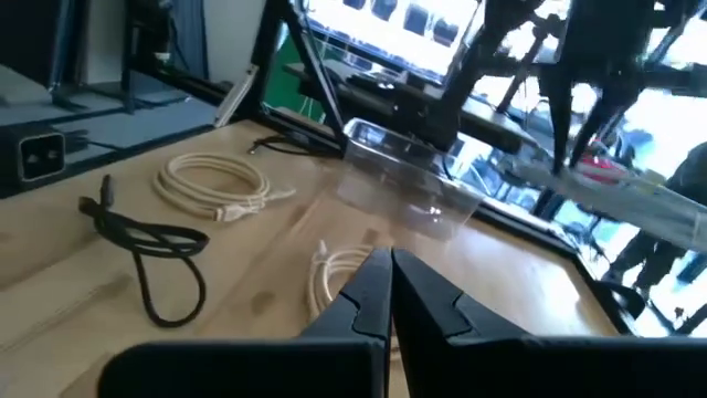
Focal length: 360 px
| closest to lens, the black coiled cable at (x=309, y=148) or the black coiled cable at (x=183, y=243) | the black coiled cable at (x=183, y=243) |
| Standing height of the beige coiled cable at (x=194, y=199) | 2.1 cm |
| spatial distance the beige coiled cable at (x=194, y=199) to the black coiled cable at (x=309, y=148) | 32.2 cm |
